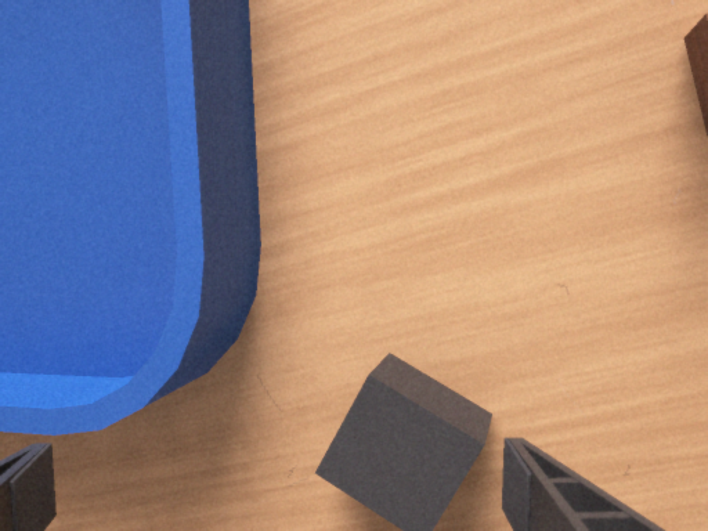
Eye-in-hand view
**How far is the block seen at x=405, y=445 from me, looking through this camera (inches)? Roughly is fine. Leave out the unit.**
6

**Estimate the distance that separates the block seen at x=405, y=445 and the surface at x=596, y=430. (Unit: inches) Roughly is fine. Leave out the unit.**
2

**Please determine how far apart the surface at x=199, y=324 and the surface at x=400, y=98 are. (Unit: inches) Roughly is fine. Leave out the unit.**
3

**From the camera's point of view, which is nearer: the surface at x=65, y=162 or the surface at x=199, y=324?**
surface at x=199, y=324

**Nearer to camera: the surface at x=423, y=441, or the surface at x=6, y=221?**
surface at x=423, y=441

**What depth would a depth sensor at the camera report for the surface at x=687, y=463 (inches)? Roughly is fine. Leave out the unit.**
7

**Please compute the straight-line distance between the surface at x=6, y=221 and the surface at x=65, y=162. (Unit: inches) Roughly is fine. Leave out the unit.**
1

